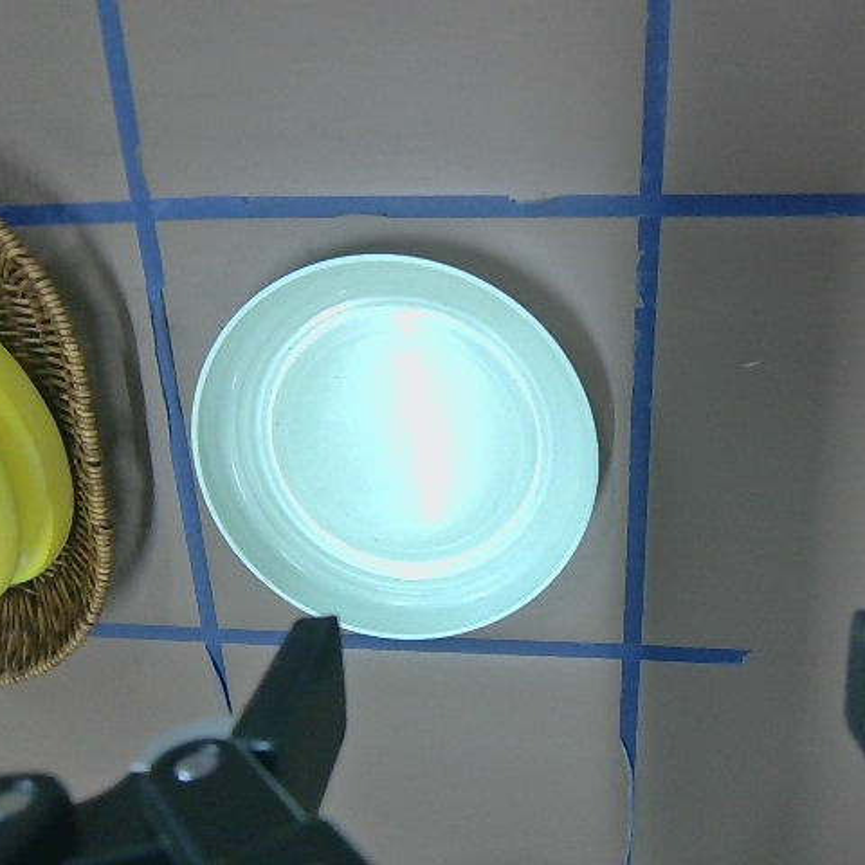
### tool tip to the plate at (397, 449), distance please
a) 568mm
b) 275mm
b

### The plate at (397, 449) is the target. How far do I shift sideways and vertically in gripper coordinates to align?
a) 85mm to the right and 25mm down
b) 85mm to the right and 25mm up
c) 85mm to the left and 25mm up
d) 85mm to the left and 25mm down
d

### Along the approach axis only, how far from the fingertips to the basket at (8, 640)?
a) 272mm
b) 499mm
a

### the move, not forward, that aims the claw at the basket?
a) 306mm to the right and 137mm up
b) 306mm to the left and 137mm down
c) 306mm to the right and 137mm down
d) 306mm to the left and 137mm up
b

